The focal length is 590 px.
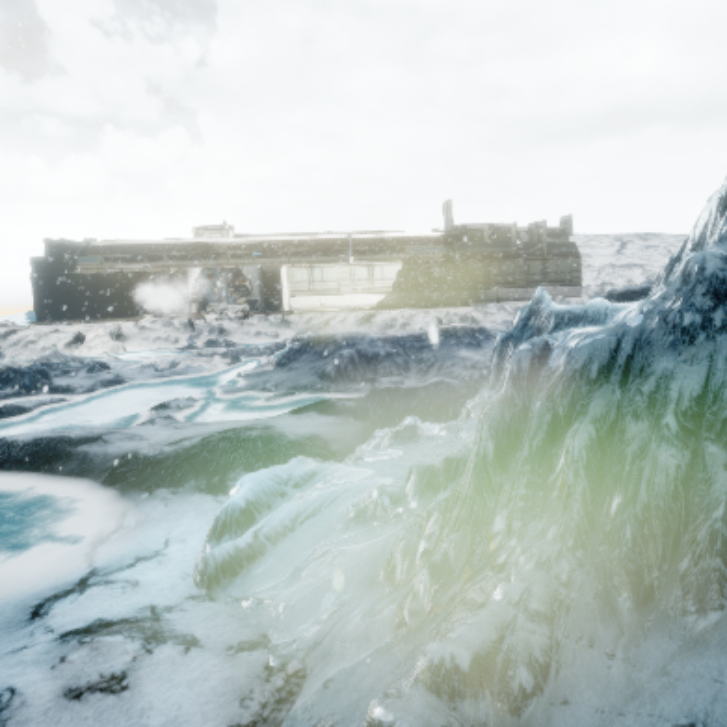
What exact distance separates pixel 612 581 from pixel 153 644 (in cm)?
463

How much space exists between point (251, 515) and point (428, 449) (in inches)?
109

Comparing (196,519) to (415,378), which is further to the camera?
(415,378)

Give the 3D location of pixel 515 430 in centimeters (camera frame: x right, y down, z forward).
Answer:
(127, 55, 482)

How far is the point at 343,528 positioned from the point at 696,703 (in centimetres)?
505

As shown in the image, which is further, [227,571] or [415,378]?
[415,378]

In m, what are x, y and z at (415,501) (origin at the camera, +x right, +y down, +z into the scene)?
(0.63, 1.58, 6.91)

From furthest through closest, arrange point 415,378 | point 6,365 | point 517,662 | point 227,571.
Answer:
1. point 6,365
2. point 415,378
3. point 227,571
4. point 517,662

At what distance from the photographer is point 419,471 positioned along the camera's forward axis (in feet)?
23.4

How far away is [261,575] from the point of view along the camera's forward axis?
7.44 meters

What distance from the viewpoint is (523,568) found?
4.05 meters

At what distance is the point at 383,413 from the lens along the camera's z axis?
1338cm

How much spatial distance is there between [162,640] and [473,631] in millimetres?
3785

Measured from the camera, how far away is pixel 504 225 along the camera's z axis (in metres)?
37.3

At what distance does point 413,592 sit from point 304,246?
1335 inches

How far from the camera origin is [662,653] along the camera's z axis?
129 inches

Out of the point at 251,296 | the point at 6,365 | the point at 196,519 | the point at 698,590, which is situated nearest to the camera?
the point at 698,590

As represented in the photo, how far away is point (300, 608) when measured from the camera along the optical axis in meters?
6.39

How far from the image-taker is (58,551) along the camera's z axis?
9413 millimetres

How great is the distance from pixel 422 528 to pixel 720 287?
3450mm

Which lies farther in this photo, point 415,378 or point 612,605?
point 415,378

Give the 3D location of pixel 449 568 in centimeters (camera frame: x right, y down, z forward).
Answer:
(72, 168, 492)

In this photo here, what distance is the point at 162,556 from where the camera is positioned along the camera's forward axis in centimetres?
853
